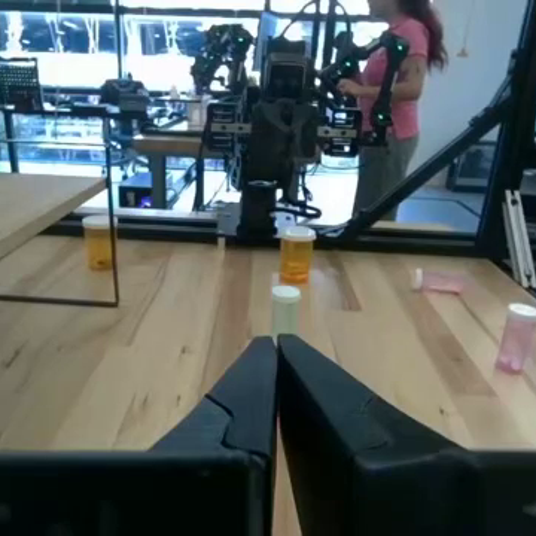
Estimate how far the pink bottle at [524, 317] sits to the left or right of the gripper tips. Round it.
Roughly 25 cm to the right.
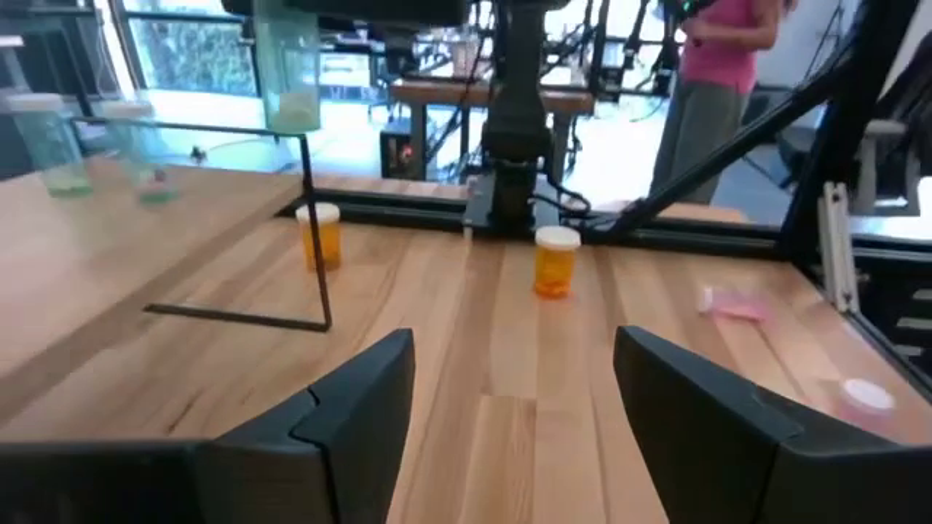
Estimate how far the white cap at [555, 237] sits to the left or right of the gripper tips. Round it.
Roughly 8 cm to the right.
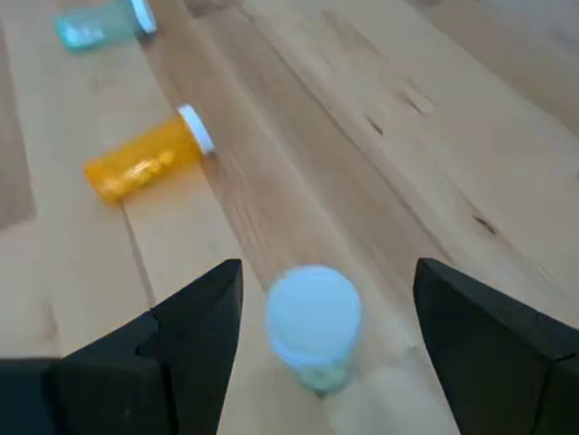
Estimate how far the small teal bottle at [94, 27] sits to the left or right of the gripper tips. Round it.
Roughly 15 cm to the left.
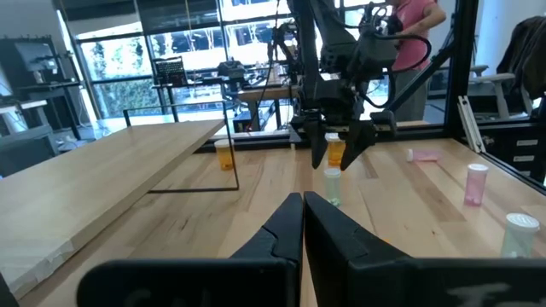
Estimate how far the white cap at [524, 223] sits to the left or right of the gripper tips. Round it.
Roughly 25 cm to the right.
